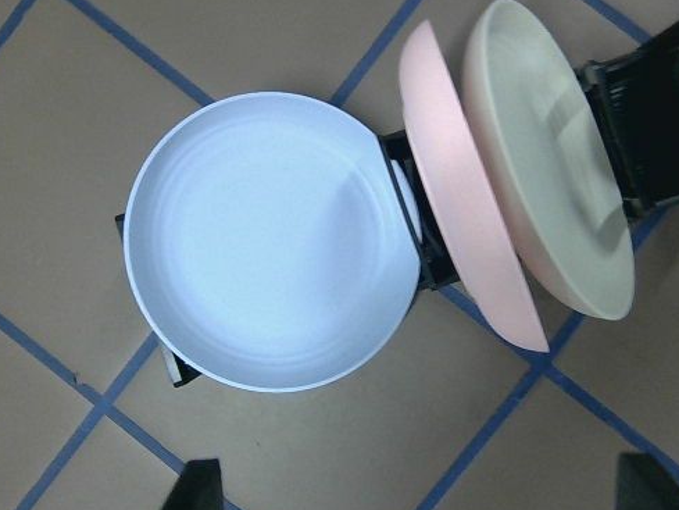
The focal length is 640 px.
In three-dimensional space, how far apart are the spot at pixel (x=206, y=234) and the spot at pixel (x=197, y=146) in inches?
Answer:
2.4 inches
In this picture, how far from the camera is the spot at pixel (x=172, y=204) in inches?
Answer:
17.1 inches
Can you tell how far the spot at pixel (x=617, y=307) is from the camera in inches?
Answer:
15.0 inches
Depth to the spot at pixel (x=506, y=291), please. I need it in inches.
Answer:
11.6 inches
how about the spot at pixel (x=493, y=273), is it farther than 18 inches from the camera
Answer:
no
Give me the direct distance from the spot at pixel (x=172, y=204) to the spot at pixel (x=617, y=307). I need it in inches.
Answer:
11.4 inches
